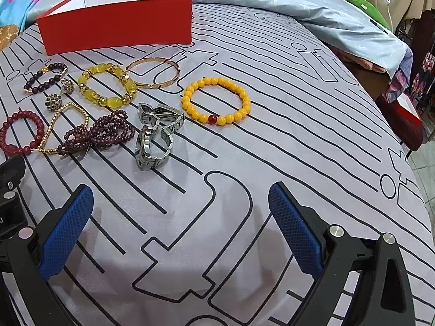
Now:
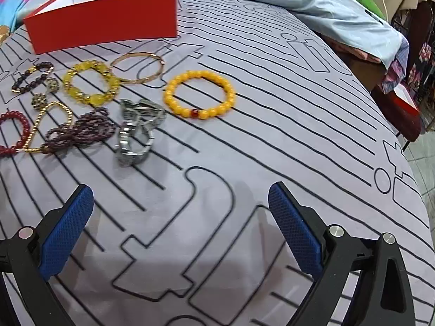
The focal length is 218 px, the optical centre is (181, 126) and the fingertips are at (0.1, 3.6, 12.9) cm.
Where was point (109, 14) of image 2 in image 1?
[123, 18]
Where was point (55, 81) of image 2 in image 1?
[70, 82]
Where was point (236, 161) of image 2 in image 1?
[253, 166]
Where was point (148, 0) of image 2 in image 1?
[162, 6]
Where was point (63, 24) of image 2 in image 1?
[76, 26]
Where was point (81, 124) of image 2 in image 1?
[98, 127]
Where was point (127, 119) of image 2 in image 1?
[146, 123]
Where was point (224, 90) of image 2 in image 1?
[239, 98]
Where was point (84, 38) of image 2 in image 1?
[98, 40]
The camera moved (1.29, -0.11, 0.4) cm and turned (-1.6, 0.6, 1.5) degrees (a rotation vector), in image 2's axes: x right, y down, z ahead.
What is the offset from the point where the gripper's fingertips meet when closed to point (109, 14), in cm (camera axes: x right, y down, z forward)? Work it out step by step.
Match in image 1: (123, 18)
Lens distortion: too large to triangulate
Estimated depth ~ 24.3 cm
Right of the camera ~ -9.2 cm
Down from the camera ~ -14.4 cm
Offset = (right, down, depth) - fingertips = (-9.2, -14.4, 24.3) - (0.1, 3.6, 12.9) = (-9.3, -18.0, 11.4) cm
Between the fingers? no
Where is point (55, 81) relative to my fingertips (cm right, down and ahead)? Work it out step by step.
Match in image 1: (70, 82)
Lens distortion: too large to triangulate
Estimated depth ~ 20.9 cm
Right of the camera ~ -14.0 cm
Down from the camera ~ -5.0 cm
Offset = (right, down, depth) - fingertips = (-14.0, -5.0, 20.9) - (0.1, 3.6, 12.9) = (-14.1, -8.6, 8.0) cm
Between the fingers? no
